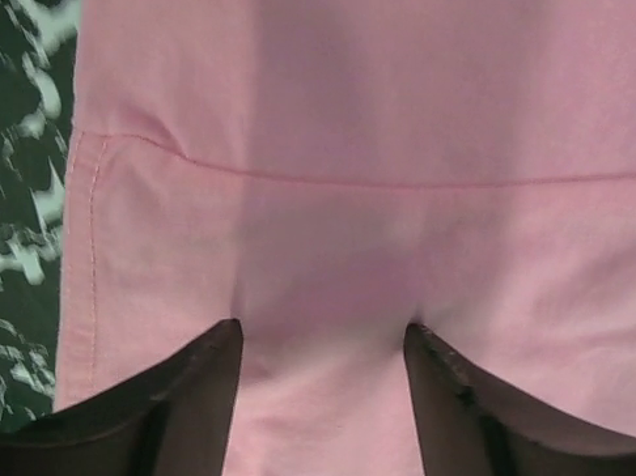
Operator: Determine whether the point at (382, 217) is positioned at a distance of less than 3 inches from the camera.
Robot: No
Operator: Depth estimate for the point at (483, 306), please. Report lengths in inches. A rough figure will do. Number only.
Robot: 6
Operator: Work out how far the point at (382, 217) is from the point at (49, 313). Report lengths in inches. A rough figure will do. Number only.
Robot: 4
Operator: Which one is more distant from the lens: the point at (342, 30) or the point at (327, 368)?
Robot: point at (327, 368)
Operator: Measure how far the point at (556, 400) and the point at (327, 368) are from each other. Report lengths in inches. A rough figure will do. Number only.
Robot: 3
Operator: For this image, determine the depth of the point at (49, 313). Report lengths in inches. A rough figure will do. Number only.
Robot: 6
